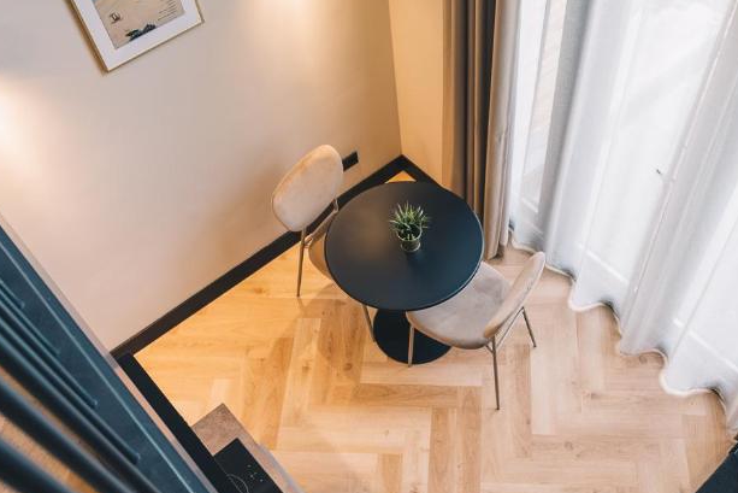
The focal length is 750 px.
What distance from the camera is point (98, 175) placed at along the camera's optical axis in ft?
10.4

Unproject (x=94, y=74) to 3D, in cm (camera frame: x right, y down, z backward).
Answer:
(-99, -62, -294)

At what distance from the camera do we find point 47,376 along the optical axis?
940 millimetres

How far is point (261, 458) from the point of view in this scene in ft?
8.51

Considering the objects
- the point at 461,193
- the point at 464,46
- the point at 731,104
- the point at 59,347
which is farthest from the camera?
the point at 461,193

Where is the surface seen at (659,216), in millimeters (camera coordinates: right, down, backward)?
(1166, -123, -2905)

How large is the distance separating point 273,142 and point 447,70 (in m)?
0.92

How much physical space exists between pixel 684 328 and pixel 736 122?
1.07 meters

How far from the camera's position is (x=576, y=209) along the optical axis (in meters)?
3.41

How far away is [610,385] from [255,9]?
2.28 m

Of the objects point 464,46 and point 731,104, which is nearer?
point 731,104

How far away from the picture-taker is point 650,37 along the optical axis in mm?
2567

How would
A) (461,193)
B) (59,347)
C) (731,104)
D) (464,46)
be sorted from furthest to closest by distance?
(461,193) > (464,46) > (731,104) > (59,347)

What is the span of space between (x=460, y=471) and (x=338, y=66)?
2.01 metres

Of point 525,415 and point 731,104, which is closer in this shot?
point 731,104

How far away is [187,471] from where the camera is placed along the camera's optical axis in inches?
43.3

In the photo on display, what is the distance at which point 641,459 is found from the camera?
3.15 meters

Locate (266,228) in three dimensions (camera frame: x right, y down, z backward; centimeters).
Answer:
(-51, -9, -398)

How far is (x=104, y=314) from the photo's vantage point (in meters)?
3.52

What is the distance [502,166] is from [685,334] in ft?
3.65

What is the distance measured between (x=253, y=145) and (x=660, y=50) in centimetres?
189

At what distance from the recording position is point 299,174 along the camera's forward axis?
356cm
